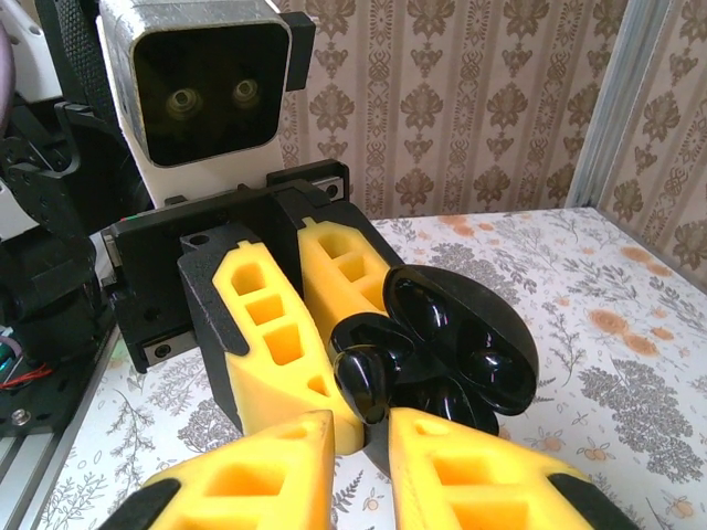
> The point at (71, 287) — depth in cm?
38.9 centimetres
> Now find how far the point at (350, 394) is from the point at (582, 115). Give it in cm.
79.1 centimetres
> Depth estimate for the point at (139, 257), please. Give it in cm.
13.7 centimetres
> Distance of the point at (477, 453) from camera < 11 centimetres? (yes/no)
Yes
> Distance from the point at (548, 479) to the point at (477, 453) in cm?
1.2 centimetres
